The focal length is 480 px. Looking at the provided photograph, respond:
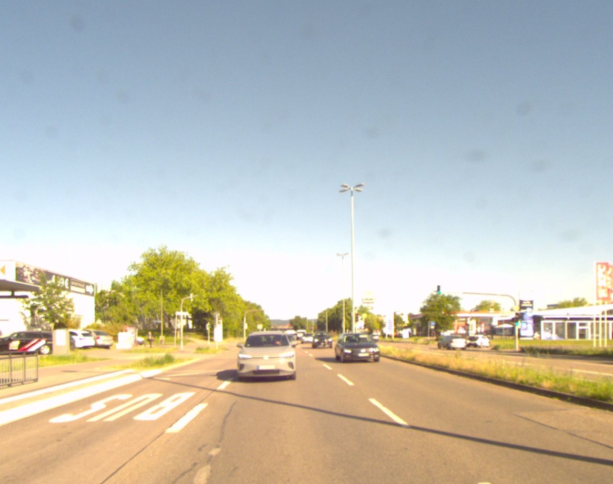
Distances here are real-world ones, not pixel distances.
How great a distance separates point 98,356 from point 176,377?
43.0 feet

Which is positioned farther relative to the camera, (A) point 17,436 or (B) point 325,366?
(B) point 325,366

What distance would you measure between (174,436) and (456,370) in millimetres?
11670

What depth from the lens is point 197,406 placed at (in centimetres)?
1048

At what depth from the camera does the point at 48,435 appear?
24.8 ft

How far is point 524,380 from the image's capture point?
1234 centimetres

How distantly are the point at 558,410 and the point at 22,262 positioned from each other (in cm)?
3616

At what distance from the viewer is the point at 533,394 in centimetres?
1083

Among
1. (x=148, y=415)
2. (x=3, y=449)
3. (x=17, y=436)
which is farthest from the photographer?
(x=148, y=415)

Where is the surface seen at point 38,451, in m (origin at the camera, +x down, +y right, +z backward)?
(3.10, -4.04, -6.48)

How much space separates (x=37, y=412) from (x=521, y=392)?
1110 cm

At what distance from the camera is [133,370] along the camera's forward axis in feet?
61.8

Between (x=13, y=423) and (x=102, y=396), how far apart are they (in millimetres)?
4224

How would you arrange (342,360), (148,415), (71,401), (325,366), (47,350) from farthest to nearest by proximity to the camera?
1. (47,350)
2. (342,360)
3. (325,366)
4. (71,401)
5. (148,415)

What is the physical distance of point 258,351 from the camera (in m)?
14.9

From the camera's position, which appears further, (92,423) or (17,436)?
(92,423)

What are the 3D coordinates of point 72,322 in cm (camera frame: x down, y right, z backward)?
(654, -1905, -3725)

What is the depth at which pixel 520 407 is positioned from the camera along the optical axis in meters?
9.83

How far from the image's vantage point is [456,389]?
12.8 metres

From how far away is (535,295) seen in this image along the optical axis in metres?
76.7

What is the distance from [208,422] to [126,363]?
16.4 metres

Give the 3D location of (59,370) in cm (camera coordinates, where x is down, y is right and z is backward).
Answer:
(513, -997, -1803)

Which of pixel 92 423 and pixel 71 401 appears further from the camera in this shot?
pixel 71 401
